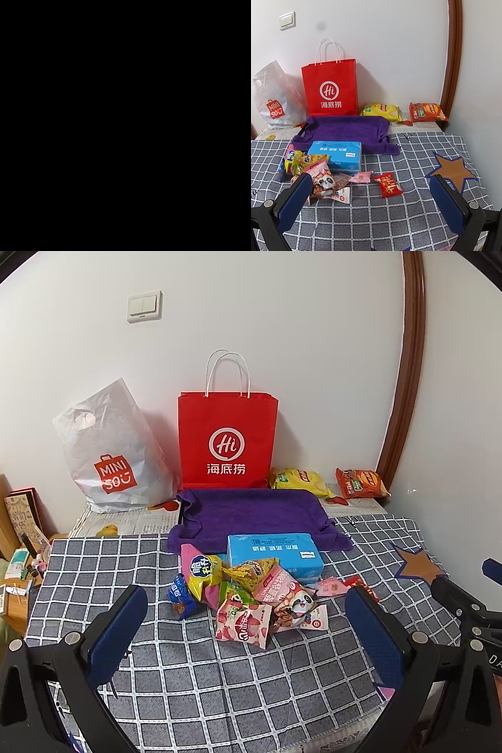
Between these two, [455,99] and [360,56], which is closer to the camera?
[360,56]

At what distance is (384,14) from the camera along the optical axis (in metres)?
0.478

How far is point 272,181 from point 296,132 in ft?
0.914

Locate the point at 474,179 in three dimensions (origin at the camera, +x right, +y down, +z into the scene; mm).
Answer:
(312, 164, 337)

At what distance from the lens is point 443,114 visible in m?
0.661

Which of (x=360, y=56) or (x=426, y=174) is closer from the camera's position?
(x=426, y=174)

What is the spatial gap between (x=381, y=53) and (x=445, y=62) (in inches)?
12.96

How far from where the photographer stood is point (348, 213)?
0.265 meters

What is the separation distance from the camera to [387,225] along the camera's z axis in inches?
9.83

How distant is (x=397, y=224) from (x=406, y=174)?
0.154 metres

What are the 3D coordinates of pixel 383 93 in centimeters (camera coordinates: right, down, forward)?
(3.7, -16.0, 69.0)

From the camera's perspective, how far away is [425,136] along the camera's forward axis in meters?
0.539

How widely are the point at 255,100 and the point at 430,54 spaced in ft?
2.886

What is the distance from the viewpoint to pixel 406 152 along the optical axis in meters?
0.455

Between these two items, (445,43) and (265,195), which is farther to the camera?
(445,43)

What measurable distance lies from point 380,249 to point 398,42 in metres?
0.729

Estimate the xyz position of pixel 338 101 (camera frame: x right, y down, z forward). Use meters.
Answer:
(-0.161, -0.104, 0.580)

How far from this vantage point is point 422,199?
295 mm

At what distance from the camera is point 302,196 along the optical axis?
0.080m

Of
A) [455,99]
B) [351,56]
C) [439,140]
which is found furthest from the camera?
[455,99]

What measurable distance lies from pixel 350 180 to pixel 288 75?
1.988 ft

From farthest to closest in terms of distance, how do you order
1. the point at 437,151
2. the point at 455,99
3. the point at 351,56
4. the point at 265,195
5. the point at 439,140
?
the point at 455,99 → the point at 351,56 → the point at 439,140 → the point at 437,151 → the point at 265,195

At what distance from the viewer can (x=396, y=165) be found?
410 mm
